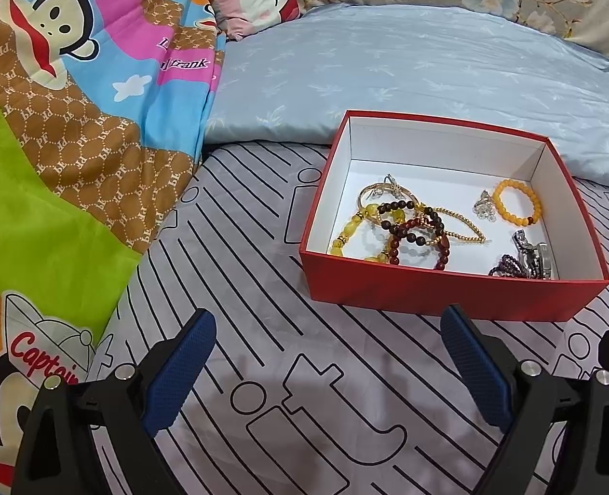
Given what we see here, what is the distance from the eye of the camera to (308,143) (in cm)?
34.4

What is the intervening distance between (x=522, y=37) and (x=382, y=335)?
960 millimetres

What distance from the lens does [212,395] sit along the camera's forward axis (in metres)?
0.190

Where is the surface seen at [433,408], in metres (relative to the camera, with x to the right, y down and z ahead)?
(0.083, 0.110, 0.164)

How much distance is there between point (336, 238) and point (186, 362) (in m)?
0.189

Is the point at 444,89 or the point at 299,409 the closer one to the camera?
the point at 299,409

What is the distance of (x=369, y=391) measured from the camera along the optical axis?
180 millimetres

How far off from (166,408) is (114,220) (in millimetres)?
310

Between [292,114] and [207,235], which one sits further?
[292,114]

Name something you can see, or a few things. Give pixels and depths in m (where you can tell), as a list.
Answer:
- striped bedsheet [277,393]: 0.189 m
- gold chain [458,226]
- blue pillow [422,69]: 0.397 m
- red box [445,295]: 0.176 m

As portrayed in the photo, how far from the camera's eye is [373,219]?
10.27 inches

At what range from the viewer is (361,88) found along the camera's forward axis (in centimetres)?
36.2

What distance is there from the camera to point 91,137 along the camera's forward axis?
28.0 centimetres

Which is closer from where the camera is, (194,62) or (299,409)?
(299,409)

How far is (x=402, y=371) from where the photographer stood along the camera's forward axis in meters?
0.184

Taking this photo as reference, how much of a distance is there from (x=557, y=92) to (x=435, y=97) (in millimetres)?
312

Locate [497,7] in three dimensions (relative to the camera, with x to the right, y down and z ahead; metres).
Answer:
(0.640, -0.797, 0.583)

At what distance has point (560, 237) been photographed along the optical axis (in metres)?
0.199
